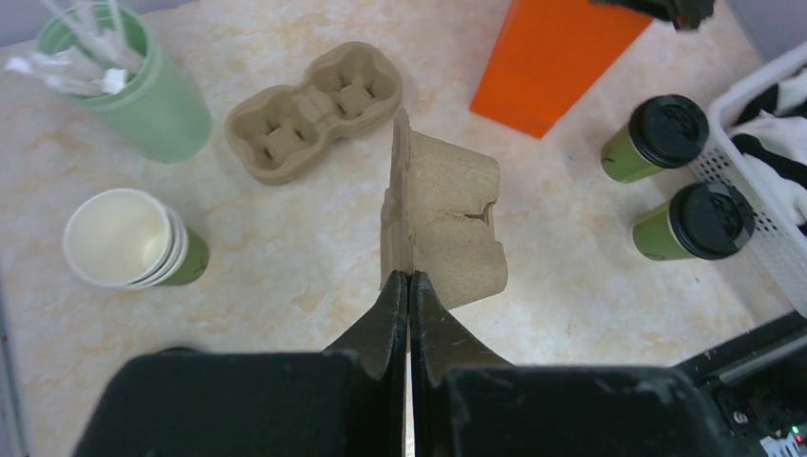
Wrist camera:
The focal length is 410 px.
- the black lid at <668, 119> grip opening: 0.088 meters.
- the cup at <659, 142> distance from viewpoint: 0.464 meters.
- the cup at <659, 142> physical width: 0.079 meters.
